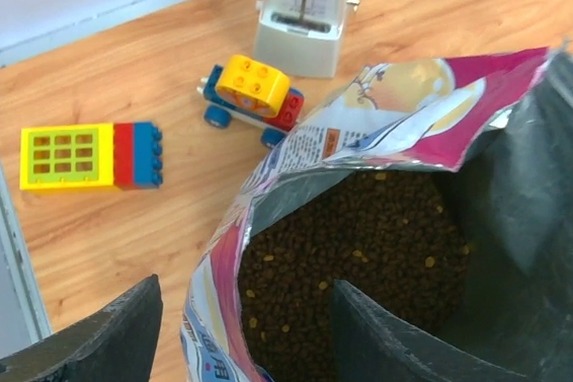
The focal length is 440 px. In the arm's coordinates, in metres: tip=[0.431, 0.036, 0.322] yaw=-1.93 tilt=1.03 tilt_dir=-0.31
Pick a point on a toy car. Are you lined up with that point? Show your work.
Toy car: pixel (252, 93)
Spot straight below the gripper: (244, 285)
Gap right in the picture ≈ -0.011 m
Gap up in the picture ≈ 0.175 m
Picture right, in the arm's axes = (cos(yaw), sin(yaw)) = (cos(-1.93), sin(-1.93)) = (-0.352, -0.936)
Picture up, in the arm's axes = (-sin(yaw), cos(yaw)) = (0.936, -0.352)
Move = gap right × picture right + gap up × picture up = -0.011 × (-0.352, -0.936) + 0.175 × (0.936, -0.352) = (0.168, -0.051) m
New position = tip + move = (0.431, 0.036) + (0.168, -0.051) = (0.599, -0.015) m
Length of the move = √(0.168² + (-0.051)²) = 0.176 m
Lined up (within 0.02 m)? 0.176 ≥ 0.02, so no
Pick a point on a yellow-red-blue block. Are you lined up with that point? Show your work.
Yellow-red-blue block: pixel (90, 156)
Spot straight below the gripper: (244, 285)
Gap right in the picture ≈ -0.177 m
Gap up in the picture ≈ 0.134 m
Picture right, in the arm's axes = (cos(yaw), sin(yaw)) = (cos(-1.93), sin(-1.93)) = (-0.352, -0.936)
Picture up, in the arm's axes = (-sin(yaw), cos(yaw)) = (0.936, -0.352)
Move = gap right × picture right + gap up × picture up = -0.177 × (-0.352, -0.936) + 0.134 × (0.936, -0.352) = (0.188, 0.119) m
New position = tip + move = (0.431, 0.036) + (0.188, 0.119) = (0.619, 0.155) m
Length of the move = √(0.188² + 0.119²) = 0.222 m
Lined up (within 0.02 m)? 0.222 ≥ 0.02, so no
